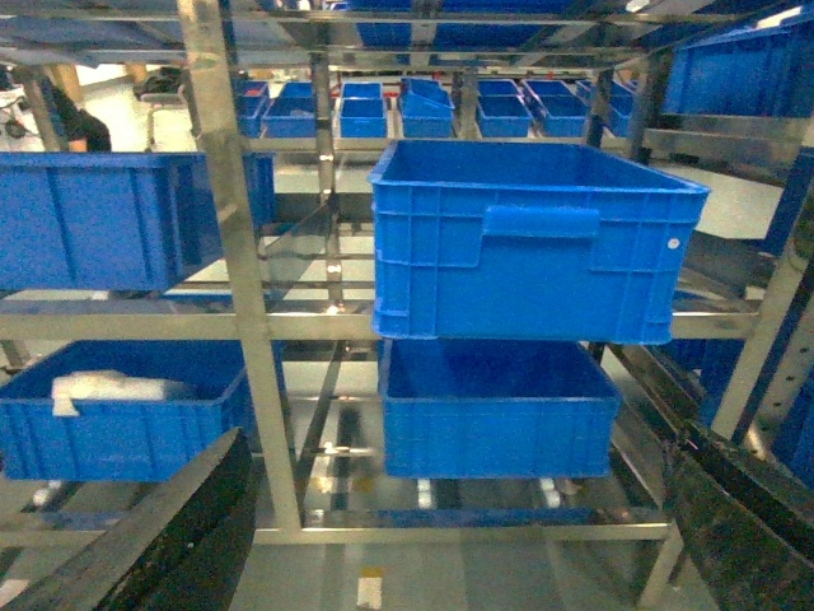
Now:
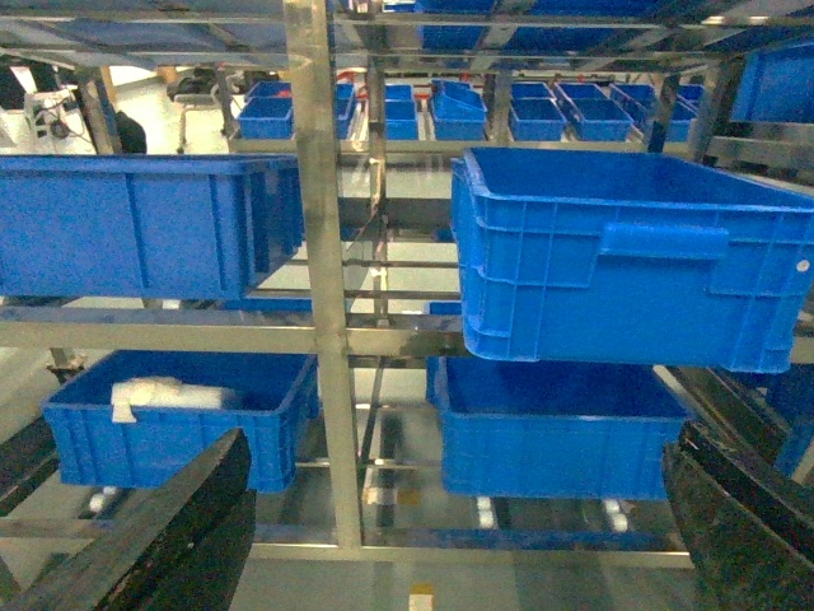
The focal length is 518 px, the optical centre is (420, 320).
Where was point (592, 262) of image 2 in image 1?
[478, 243]
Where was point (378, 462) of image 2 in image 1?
[330, 451]
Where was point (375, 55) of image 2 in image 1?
[318, 52]
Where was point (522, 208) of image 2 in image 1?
[408, 192]
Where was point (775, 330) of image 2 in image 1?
[653, 304]
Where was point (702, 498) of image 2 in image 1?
on the gripper
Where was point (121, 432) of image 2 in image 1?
[63, 425]
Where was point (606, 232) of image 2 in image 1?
[486, 214]
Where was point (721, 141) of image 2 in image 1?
[653, 134]
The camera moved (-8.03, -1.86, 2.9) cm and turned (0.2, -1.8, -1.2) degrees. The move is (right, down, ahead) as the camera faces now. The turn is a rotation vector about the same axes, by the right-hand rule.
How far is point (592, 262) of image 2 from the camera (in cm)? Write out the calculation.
In image 1: (478, 243)
Lens distortion: small
Corrected for the turn = (478, 243) rotated by (-0.2, 1.8, 1.2) degrees = (496, 246)
Shift in x = 496 − 592 = -96 px
Pixels from centre = 496 − 420 = 76 px
Depth = (focal length × move right − pixels from centre × move ahead) ÷ shift = (518 × (-8.03) − 76 × 2.9) ÷ (-96) = (-4159.54 − 220.4) ÷ (-96) = -4379.94 ÷ (-96) = 45.6 cm
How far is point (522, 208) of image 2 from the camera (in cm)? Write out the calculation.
In image 1: (408, 192)
Lens distortion: small
Corrected for the turn = (408, 192) rotated by (-0.2, 1.8, 1.2) degrees = (427, 194)
Shift in x = 427 − 522 = -95 px
Pixels from centre = 427 − 420 = 7 px
Depth = (focal length × move right − pixels from centre × move ahead) ÷ shift = (518 × (-8.03) − 7 × 2.9) ÷ (-95) = (-4159.54 − 20.3) ÷ (-95) = -4179.84 ÷ (-95) = 44.0 cm
